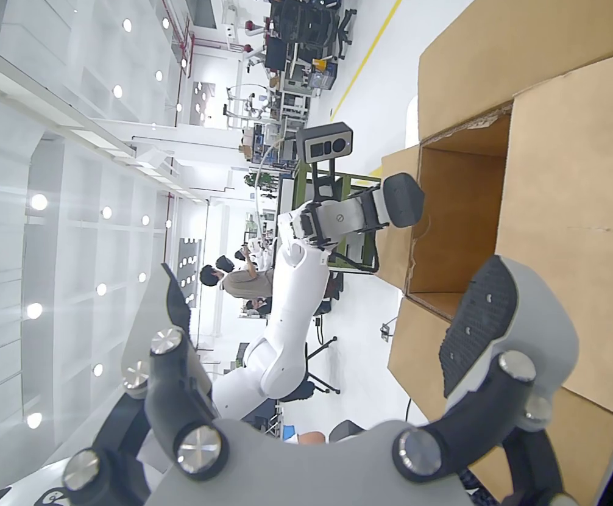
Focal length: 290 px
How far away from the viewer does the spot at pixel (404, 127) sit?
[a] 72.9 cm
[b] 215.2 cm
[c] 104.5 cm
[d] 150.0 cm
[b]
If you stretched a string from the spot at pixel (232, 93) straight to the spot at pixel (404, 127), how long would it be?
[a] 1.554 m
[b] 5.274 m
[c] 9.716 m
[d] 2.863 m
[b]
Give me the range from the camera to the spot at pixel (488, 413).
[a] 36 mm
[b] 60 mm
[b]
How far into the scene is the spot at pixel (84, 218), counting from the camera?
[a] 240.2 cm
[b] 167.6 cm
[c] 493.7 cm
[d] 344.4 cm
[c]
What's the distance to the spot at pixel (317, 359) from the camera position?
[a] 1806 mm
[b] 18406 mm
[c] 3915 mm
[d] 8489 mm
[c]
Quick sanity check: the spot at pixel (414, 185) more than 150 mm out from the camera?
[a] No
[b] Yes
[b]
